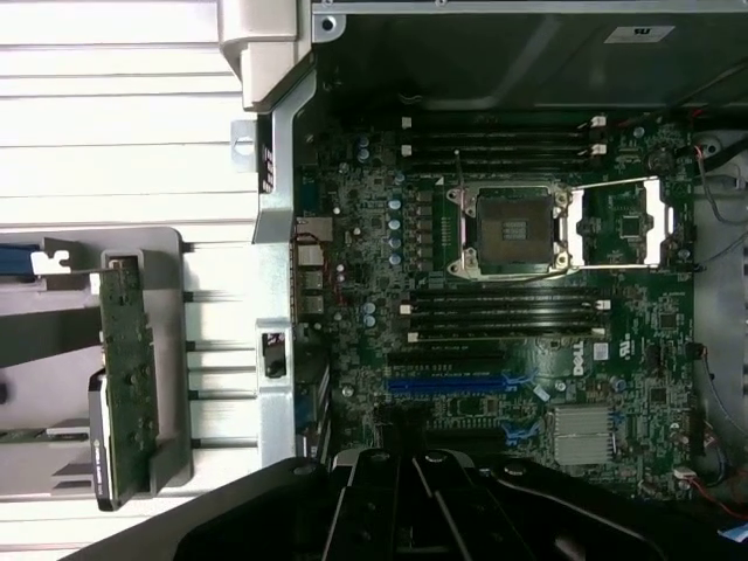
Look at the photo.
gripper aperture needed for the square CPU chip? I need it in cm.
Something like 5.8 centimeters.
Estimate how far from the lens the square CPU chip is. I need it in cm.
Looks like 35.1 centimeters.
